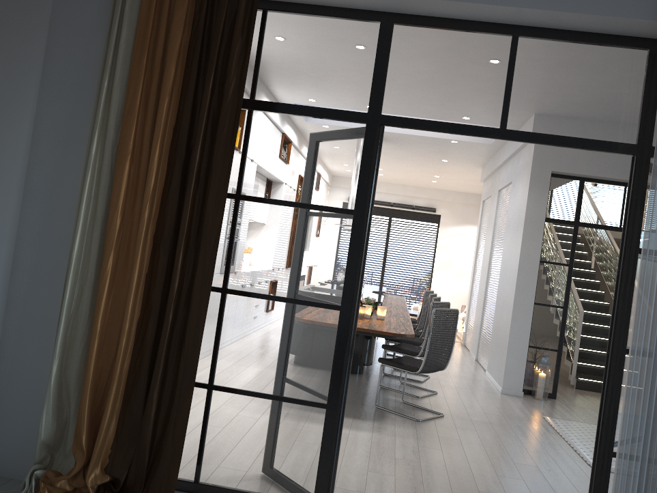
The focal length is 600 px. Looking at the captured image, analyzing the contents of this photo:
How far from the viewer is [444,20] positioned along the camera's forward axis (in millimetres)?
3182

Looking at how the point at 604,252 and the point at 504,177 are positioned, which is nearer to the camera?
the point at 504,177

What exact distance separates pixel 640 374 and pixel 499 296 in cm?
540

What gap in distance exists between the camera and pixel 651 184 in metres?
2.83

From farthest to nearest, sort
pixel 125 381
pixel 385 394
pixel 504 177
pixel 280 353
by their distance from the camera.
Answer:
pixel 504 177, pixel 385 394, pixel 280 353, pixel 125 381

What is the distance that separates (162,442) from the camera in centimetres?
289

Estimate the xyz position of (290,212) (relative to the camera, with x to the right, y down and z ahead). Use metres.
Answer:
(-0.20, -0.18, 3.26)

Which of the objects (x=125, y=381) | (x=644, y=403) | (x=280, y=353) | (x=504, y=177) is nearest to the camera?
(x=644, y=403)

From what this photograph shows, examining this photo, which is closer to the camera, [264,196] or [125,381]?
[125,381]

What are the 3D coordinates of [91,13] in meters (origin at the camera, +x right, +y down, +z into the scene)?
(-1.25, -1.23, 3.18)

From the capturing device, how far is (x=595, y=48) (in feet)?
10.2

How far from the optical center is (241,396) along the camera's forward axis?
3.27m

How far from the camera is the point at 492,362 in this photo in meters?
7.99

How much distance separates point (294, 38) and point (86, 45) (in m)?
1.09

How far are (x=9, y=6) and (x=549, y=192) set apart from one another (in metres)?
6.16

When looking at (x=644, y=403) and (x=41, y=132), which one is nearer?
(x=644, y=403)

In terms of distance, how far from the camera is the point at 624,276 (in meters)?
3.05

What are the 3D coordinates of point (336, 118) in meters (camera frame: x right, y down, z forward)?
(0.04, -0.69, 3.23)

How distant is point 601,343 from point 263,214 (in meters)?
7.41

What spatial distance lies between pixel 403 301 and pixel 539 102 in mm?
6119

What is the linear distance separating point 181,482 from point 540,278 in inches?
210

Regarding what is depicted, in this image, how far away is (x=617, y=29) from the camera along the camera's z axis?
3013mm

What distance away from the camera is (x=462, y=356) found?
9.81 metres
